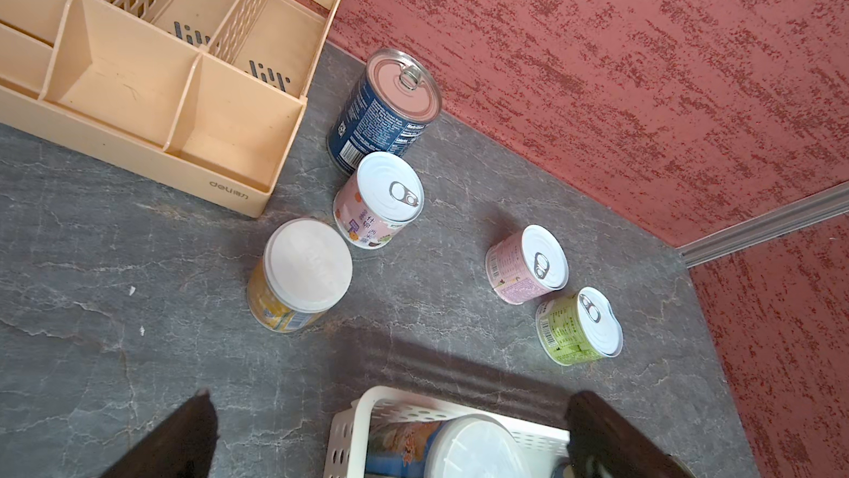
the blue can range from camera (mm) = 340
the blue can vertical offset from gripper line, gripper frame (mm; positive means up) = 11
